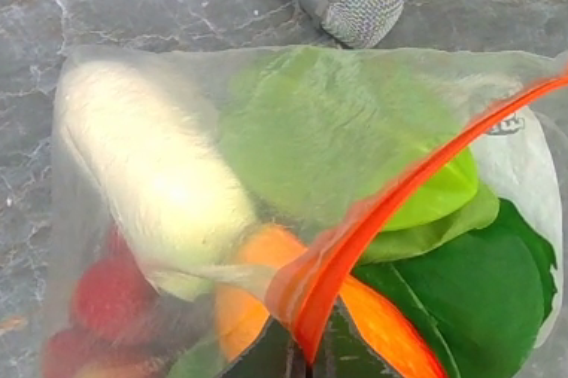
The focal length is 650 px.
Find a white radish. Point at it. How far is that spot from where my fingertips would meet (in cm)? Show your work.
Where the fingertips would meet: at (311, 302), depth ~ 14.9 cm
White radish: at (131, 134), depth ~ 22.2 cm
Ahead = object depth - fingertip depth = 22.2 - 14.9 = 7.3 cm
Right of the fingertips ~ -6.3 cm
Down from the fingertips ~ -4.9 cm
Total distance = sqrt(ahead**2 + right**2 + down**2) = sqrt(7.3**2 + (-6.3)**2 + (-4.9)**2) = 10.8 cm
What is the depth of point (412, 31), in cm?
39.6
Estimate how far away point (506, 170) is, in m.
0.242
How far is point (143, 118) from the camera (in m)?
0.225
